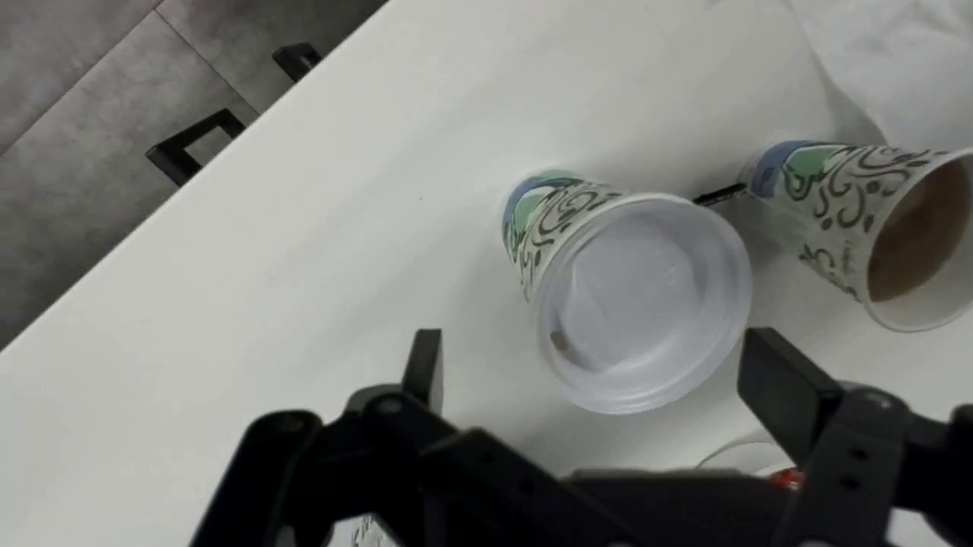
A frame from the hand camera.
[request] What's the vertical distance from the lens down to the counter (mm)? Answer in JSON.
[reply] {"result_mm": 300}
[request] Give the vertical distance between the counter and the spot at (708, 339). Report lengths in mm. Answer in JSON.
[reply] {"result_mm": 122}
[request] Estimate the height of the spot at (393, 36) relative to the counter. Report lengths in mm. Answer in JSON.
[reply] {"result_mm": 0}
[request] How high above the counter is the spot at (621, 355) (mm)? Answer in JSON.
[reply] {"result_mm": 115}
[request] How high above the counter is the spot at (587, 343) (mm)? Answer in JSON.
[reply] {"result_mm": 115}
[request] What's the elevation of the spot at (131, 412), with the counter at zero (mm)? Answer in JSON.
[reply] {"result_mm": 0}
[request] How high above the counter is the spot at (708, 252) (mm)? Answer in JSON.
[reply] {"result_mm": 118}
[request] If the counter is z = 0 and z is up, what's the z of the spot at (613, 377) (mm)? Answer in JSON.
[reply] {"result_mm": 119}
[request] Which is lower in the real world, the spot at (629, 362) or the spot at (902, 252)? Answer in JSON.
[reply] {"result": "spot at (902, 252)"}
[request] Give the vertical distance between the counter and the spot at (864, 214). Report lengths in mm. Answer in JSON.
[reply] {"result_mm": 101}
